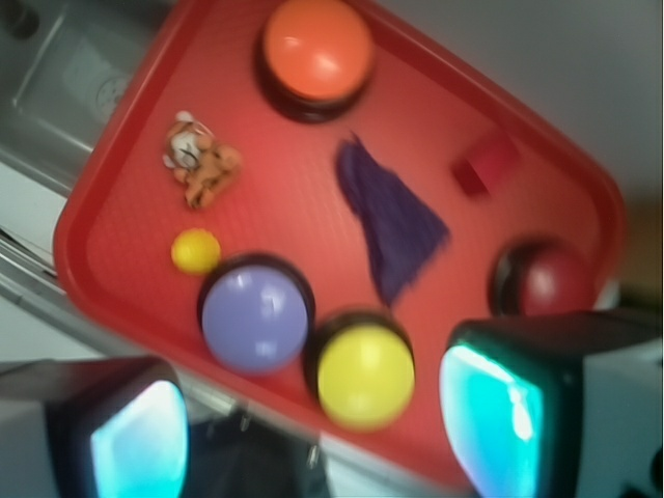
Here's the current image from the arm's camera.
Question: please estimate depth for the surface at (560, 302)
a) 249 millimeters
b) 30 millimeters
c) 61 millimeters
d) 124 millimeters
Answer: a) 249 millimeters

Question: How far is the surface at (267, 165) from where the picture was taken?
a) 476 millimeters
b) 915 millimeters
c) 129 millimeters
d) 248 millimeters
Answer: d) 248 millimeters

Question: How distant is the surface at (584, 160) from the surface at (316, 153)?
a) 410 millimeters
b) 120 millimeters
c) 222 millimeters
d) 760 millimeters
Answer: c) 222 millimeters

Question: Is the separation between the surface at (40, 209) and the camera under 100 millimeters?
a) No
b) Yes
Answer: a) No

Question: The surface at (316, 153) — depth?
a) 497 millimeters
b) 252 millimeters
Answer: b) 252 millimeters

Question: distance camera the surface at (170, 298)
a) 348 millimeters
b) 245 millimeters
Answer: b) 245 millimeters

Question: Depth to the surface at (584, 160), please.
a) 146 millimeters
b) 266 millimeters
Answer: b) 266 millimeters

